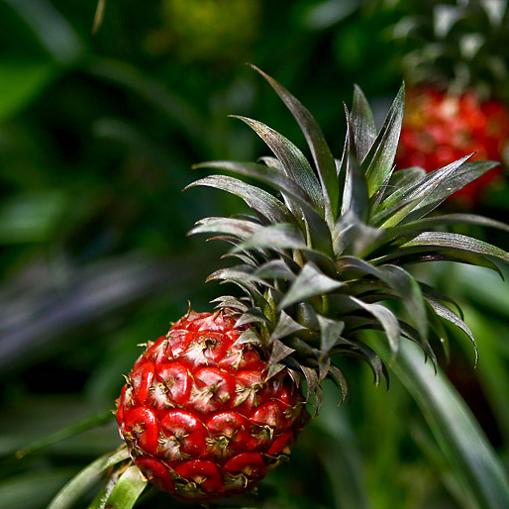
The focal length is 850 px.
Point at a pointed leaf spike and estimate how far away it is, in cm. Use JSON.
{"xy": [313, 143], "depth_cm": 32.0}
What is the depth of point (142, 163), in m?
0.611
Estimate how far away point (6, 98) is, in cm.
57.4
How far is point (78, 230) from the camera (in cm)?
57.1
